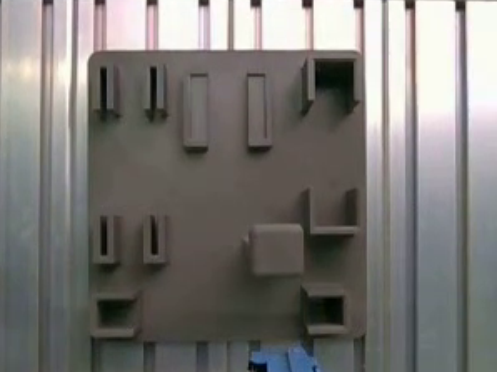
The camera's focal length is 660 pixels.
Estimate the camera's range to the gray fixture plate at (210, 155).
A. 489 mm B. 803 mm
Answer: A
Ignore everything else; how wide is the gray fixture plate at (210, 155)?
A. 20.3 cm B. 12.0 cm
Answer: A
